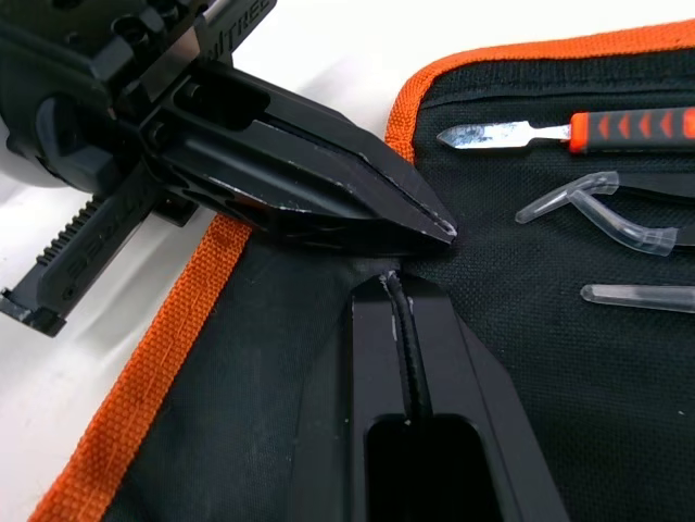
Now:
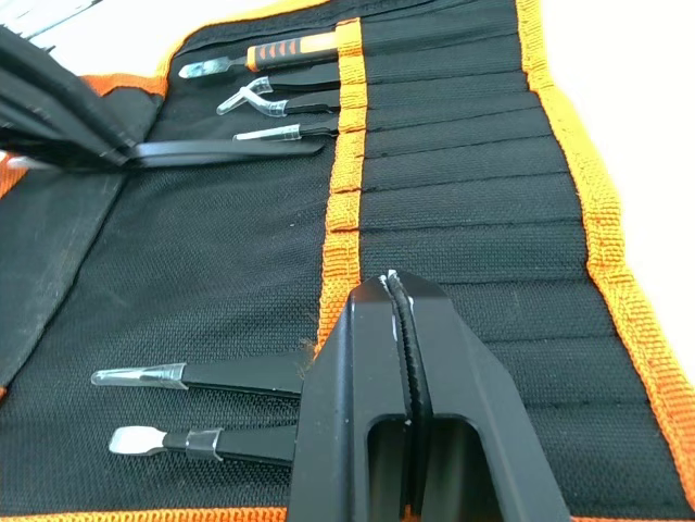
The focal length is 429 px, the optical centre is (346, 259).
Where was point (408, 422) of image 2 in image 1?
on the gripper
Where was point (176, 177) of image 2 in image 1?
hidden
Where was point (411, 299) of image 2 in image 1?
on the gripper
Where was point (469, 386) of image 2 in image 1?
on the gripper
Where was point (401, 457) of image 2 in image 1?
on the gripper
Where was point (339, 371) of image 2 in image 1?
on the gripper
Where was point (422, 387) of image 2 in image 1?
on the gripper
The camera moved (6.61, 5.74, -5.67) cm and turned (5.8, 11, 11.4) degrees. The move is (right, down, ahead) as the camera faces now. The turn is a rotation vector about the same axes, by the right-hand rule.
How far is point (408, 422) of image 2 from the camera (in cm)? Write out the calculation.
Match in image 1: it moves with the camera, so can't triangulate
Depth by eye ≈ 5.7 cm
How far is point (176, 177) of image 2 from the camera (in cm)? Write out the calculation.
Match in image 1: hidden, so can't triangulate
Depth by eye ≈ 15.4 cm
